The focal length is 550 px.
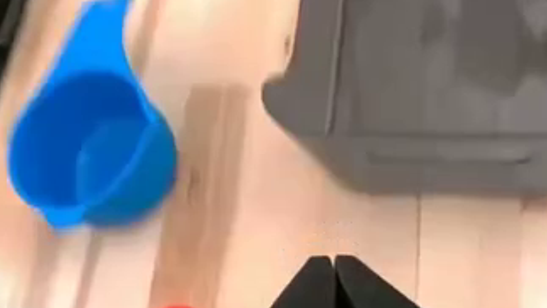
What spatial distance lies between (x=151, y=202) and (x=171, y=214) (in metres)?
0.012

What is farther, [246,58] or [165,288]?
[246,58]

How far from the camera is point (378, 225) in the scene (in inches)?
10.11

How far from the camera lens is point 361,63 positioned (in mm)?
294

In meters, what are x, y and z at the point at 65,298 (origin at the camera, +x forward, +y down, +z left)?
(0.293, 0.079, 0.113)

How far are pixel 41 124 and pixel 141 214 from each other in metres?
0.072

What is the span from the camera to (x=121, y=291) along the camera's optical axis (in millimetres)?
284

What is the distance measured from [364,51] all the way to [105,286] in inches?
7.34

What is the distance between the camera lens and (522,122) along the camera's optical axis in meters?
0.256

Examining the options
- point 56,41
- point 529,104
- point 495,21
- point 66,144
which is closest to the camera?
point 529,104

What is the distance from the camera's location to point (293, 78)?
0.992 feet

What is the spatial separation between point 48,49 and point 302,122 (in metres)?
0.192

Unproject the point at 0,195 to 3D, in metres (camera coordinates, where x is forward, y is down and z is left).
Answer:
(0.334, 0.026, 0.167)

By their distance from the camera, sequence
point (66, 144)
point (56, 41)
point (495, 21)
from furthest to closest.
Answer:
point (56, 41) → point (66, 144) → point (495, 21)

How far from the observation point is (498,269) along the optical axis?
23.4cm

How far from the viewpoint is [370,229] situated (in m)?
0.258

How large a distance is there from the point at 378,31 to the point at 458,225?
115 mm

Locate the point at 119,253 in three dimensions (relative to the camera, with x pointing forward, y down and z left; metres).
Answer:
(0.293, 0.054, 0.083)

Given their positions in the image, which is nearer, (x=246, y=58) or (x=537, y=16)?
(x=537, y=16)

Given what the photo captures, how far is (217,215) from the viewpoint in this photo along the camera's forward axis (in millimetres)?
285

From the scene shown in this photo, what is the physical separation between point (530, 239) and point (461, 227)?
2.9 cm

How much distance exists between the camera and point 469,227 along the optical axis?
0.801 feet
